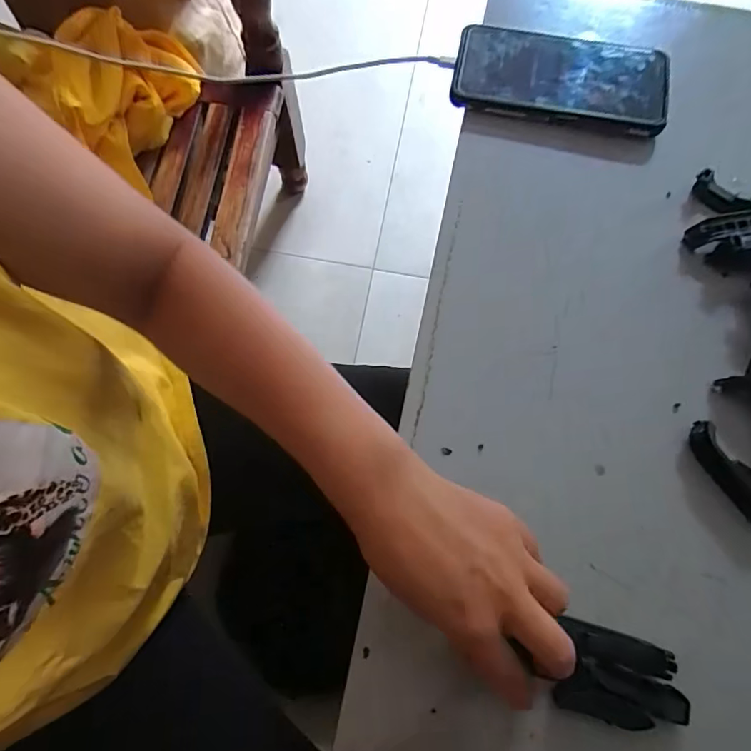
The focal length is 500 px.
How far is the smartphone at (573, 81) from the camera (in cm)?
39.3
